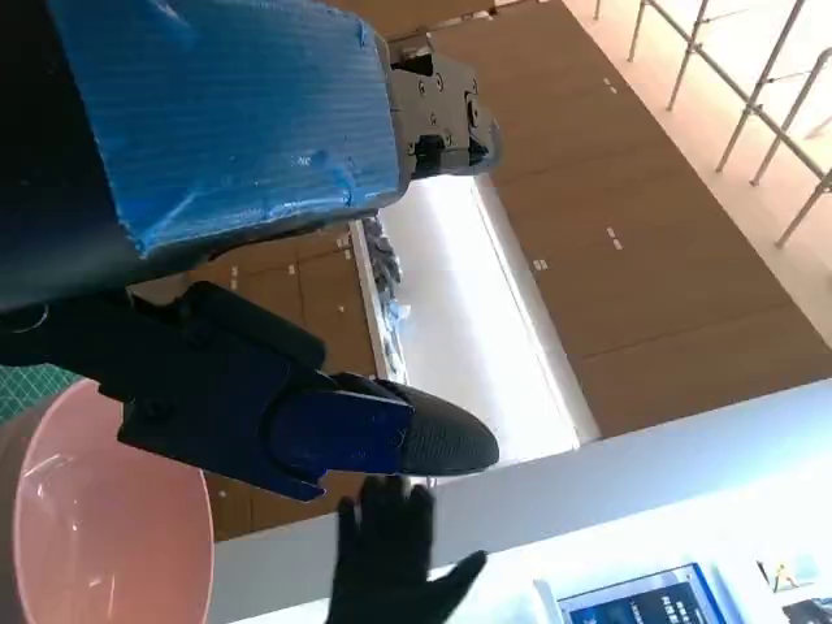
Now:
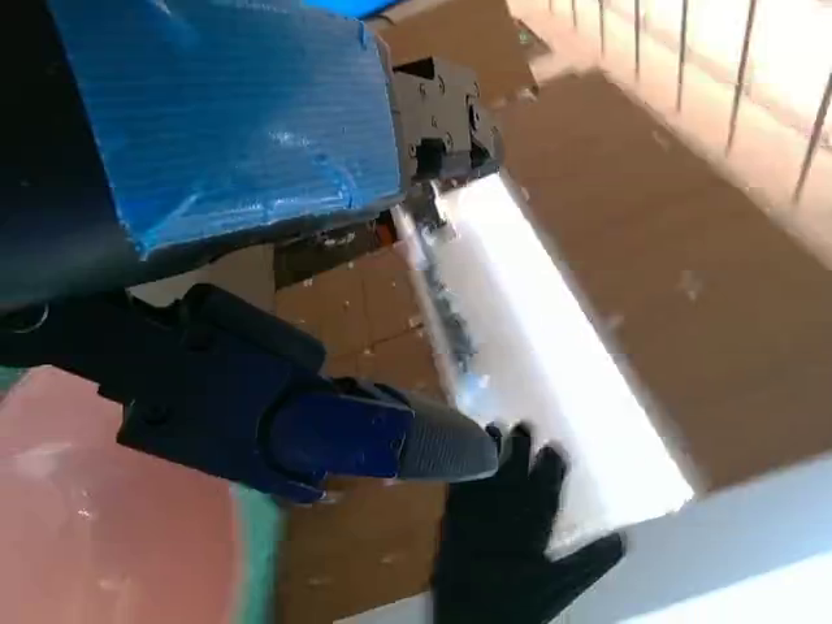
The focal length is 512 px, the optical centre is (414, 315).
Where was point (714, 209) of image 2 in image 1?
[648, 166]
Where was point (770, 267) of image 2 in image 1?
[688, 229]
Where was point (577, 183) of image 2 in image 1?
[523, 120]
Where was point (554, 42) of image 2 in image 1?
out of view
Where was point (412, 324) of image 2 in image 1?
[339, 244]
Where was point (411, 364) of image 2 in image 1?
[334, 286]
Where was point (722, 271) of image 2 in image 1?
[646, 227]
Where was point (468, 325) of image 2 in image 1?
[396, 252]
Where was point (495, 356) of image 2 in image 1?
[420, 286]
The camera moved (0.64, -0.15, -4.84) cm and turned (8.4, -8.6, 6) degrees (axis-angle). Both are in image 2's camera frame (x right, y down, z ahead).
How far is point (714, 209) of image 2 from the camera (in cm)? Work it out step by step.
Match in image 1: (648, 166)
Lens distortion: small
With the camera's turn undone = (648, 166) rotated by (-8.4, 8.6, -6) degrees = (723, 207)
Parallax in x = 723 - 714 = 9 px, too small to triangulate
Estimated depth ≈ 219.9 cm
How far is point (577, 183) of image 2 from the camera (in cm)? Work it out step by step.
Match in image 1: (523, 120)
Lens distortion: small
With the camera's turn undone = (523, 120) rotated by (-8.4, 8.6, -6) degrees = (582, 182)
Parallax in x = 582 - 577 = 5 px, too small to triangulate
Estimated depth ≈ 274.4 cm
